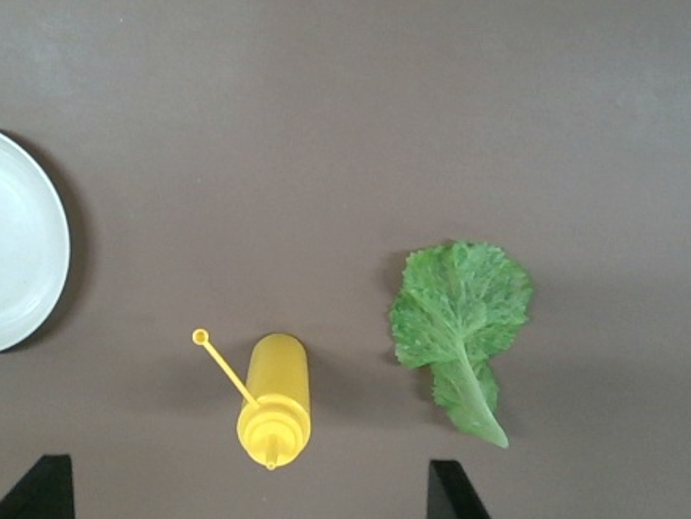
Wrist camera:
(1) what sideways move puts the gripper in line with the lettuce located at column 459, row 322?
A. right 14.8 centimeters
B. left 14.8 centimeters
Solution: A. right 14.8 centimeters
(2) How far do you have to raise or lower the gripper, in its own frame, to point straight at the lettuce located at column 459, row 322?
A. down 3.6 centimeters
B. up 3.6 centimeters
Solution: A. down 3.6 centimeters
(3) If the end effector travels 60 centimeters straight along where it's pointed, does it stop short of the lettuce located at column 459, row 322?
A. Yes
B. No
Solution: B. No
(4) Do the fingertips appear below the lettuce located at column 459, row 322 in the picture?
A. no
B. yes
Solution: B. yes
